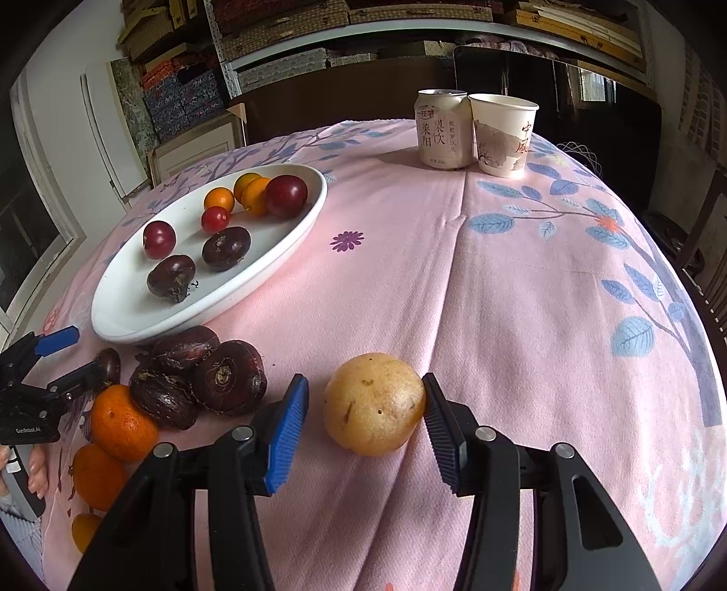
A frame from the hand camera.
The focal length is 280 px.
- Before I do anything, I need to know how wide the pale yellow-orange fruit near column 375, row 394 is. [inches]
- A grasp on the pale yellow-orange fruit near column 375, row 394 requires a jaw opening of about 1.5 in.
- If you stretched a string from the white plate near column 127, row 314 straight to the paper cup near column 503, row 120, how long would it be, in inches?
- The 3D distance between the white plate near column 127, row 314 and the paper cup near column 503, row 120 comes to 15.4 in.
